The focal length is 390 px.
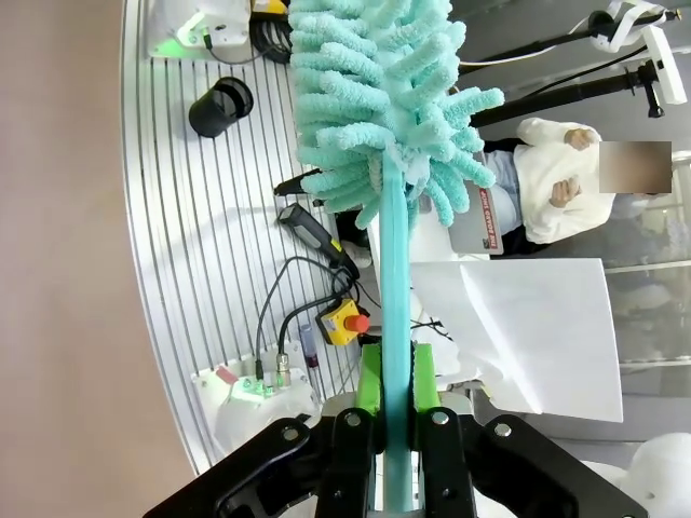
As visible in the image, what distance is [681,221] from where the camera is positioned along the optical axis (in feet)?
5.338

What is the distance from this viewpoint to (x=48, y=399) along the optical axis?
339mm

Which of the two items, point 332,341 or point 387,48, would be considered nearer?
point 387,48

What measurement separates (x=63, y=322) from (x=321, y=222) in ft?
1.870

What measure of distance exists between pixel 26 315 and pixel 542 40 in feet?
4.495

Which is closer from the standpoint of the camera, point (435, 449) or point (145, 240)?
point (435, 449)

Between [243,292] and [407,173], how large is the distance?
614 mm

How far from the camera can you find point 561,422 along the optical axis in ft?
7.301

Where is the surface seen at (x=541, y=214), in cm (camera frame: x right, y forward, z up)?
(76.1, 139.5, 20.0)

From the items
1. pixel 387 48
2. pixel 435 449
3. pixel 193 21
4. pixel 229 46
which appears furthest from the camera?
pixel 229 46

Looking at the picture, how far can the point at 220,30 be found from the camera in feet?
2.142

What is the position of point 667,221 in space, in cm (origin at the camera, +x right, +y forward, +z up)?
(183.0, 168.6, 24.9)

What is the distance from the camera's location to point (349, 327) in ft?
2.633

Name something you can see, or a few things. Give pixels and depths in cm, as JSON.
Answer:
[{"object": "teal handle", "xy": [394, 281], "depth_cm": 13.7}]

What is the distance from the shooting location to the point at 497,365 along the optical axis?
757 millimetres

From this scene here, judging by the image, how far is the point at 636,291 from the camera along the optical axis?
1.883 m

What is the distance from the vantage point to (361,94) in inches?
5.61

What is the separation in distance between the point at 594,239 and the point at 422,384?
239.7cm
